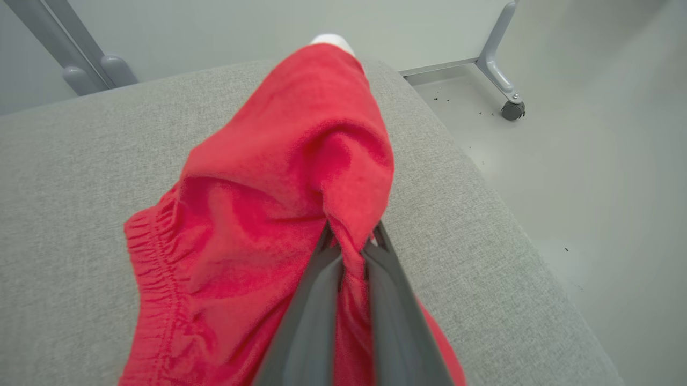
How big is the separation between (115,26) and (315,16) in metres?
0.358

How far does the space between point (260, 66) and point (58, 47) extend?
42.1 cm

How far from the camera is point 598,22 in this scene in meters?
1.138

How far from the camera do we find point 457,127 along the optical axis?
2.467 feet

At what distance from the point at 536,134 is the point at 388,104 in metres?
0.711

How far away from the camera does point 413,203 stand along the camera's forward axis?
0.663 ft

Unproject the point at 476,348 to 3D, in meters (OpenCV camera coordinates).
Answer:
(0.080, 0.093, 0.155)

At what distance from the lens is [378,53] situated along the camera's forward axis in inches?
26.11

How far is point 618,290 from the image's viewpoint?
1.738ft

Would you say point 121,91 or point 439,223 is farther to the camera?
point 121,91

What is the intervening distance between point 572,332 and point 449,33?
746mm

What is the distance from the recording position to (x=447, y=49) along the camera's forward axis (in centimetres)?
73.1

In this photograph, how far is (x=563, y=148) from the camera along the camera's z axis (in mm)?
724

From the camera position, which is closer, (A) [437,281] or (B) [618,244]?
(A) [437,281]

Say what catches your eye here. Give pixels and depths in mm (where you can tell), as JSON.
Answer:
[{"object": "wheeled grey frame leg", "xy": [505, 86], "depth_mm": 763}, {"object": "garment", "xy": [278, 204]}]

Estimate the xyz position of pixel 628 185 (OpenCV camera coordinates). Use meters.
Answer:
(0.766, -0.020, 0.668)

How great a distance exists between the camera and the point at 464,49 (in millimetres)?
750

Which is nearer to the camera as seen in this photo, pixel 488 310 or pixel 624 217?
pixel 488 310
